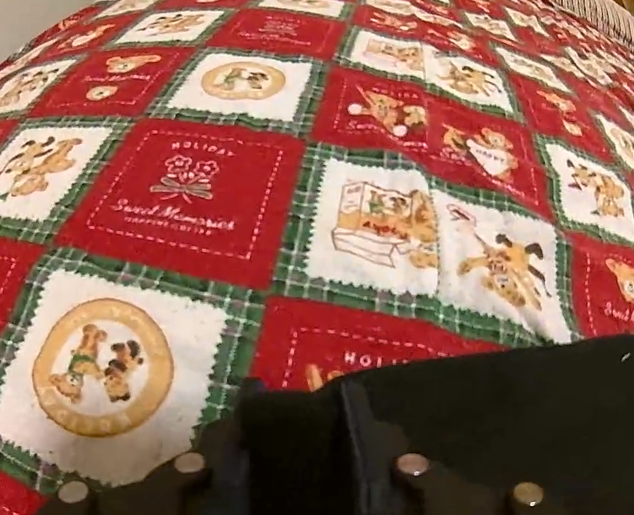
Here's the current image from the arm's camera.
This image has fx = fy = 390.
Estimate, in the real 3D scene, the distance from the point at column 497, row 262 to the point at column 42, row 187. A rough figure will do.
Answer:
About 22 cm.
Tell me the distance between the camera and the point at column 149, row 251. A rough figure will do.
Answer:
About 14 cm.
Where along the depth axis is the point at column 264, row 338, counting from the camera? A rough figure will do.
Answer:
About 13 cm.
Determine the distance from the point at column 320, row 305 to the point at column 149, row 251. A rough figure will do.
Answer:
About 7 cm.
What is the distance between the camera and the point at column 33, row 410? A rough figure will do.
Answer:
About 10 cm.
Please report the distance between the lens and the point at column 497, row 262. A rough figure will do.
Answer:
About 16 cm.
Say the depth of the point at column 257, row 234. A rough figure will do.
Answer:
About 15 cm.
What's the camera's distance to the point at column 320, row 305? A rough figure will do.
Answer:
About 14 cm.
